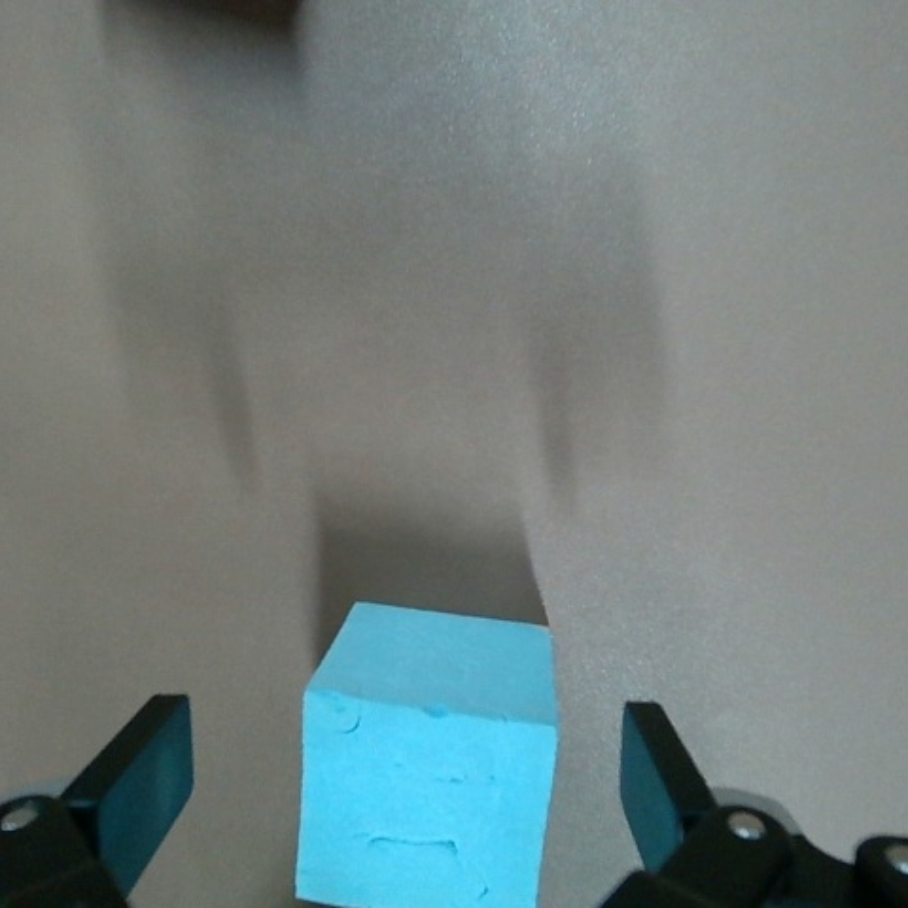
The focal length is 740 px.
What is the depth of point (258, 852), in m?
0.254
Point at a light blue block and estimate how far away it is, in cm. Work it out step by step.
Location: (430, 719)
Opposite edges: (303, 753), (553, 763)
Span in the image = sqrt((553 - 303)**2 + (763 - 753)**2) = 250 px
Physical span ~ 6.0 cm
Depth = focal length * physical span / span in the image = 740 * 6.0 / 250 = 17.8 cm
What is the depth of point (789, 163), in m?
0.195
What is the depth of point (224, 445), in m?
0.226
